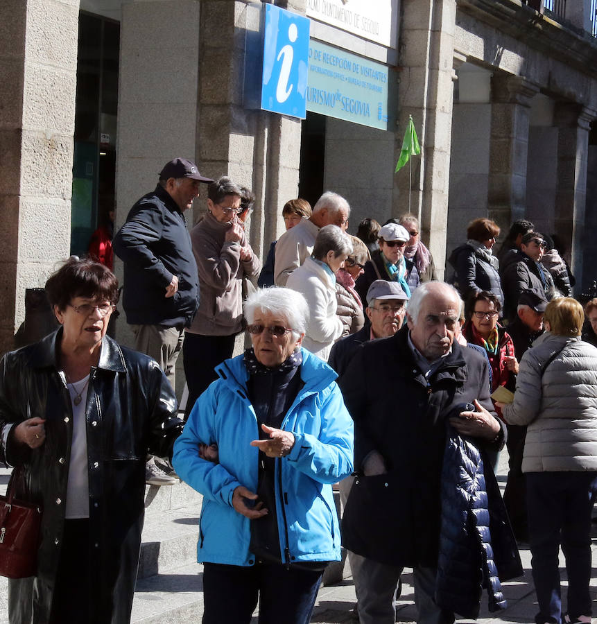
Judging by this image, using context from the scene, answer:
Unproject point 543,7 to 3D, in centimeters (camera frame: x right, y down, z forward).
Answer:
(374, -466, 1766)

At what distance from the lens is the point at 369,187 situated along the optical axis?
14852mm

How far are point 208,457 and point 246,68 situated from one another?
694 centimetres

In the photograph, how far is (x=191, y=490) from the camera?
7.30 metres

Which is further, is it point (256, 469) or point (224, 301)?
point (224, 301)

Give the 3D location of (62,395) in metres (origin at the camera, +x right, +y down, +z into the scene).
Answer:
(-0.80, 0.28, 3.93)

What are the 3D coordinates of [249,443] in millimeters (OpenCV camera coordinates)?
(-176, 471, 4141)

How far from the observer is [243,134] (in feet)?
34.7

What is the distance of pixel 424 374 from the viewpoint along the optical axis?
4.89 m

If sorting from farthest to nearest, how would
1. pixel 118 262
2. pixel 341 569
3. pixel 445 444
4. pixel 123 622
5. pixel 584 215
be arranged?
pixel 584 215, pixel 118 262, pixel 341 569, pixel 445 444, pixel 123 622

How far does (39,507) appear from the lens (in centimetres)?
391

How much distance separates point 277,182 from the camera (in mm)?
10953

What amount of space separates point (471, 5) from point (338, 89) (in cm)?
376

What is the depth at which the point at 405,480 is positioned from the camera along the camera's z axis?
486cm

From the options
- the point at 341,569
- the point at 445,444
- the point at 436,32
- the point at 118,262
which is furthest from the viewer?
the point at 436,32

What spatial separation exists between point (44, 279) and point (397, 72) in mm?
7317

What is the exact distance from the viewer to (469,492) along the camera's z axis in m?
4.73

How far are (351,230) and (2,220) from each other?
25.4 ft

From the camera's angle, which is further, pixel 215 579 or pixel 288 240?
pixel 288 240

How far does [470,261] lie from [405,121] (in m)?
4.22

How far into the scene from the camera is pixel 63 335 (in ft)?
13.4

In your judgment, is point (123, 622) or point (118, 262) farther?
point (118, 262)

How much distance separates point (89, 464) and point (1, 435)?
321 mm
